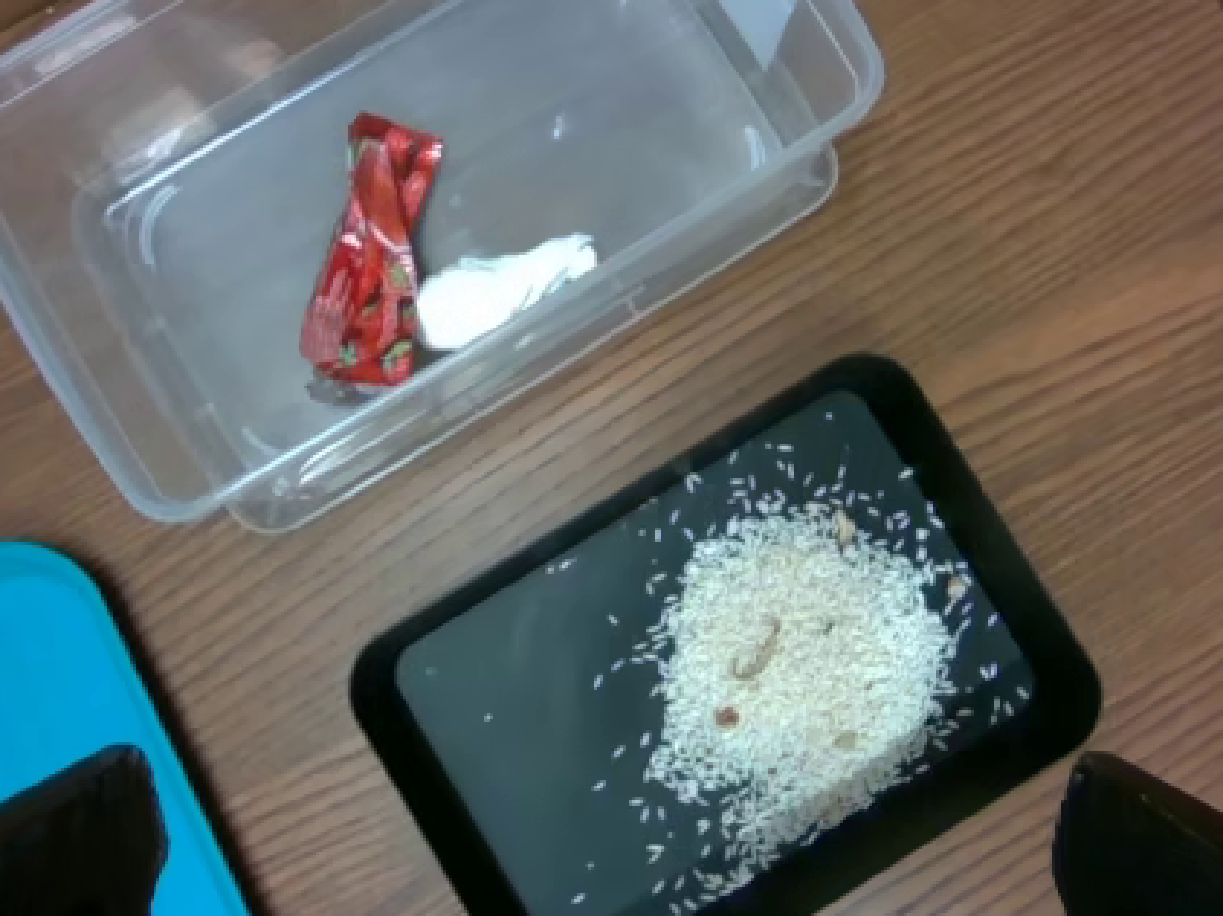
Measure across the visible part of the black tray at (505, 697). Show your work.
Actual size ≈ 28.5 cm
Edge pixels: (444, 868), (1000, 528)
Size in pixels = √((1000 − 444)² + (868 − 528)²) = 652 px
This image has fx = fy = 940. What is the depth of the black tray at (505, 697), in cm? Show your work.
Distance = focal length × actual size / size in pixels = 940 × 28.5 / 652 = 41.1 cm
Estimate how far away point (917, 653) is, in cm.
42.1
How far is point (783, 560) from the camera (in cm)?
42.5
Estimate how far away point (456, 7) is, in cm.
44.4
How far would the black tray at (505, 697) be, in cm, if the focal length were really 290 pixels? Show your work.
Distance = focal length × actual size / size in pixels = 290 × 28.5 / 652 = 12.7 cm
